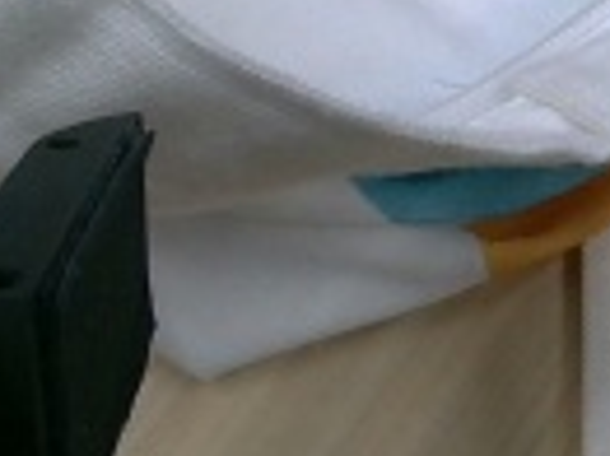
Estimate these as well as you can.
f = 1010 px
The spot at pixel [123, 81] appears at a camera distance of 4 in.
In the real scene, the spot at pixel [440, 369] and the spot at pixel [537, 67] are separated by 2 in, point to point.
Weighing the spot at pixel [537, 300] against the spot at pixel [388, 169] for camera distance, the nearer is the spot at pixel [388, 169].
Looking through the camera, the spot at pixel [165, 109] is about 4 in away.
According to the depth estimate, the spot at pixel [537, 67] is 6 in from the camera.
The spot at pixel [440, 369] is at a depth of 7 in.
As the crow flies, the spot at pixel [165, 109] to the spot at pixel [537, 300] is 4 in.
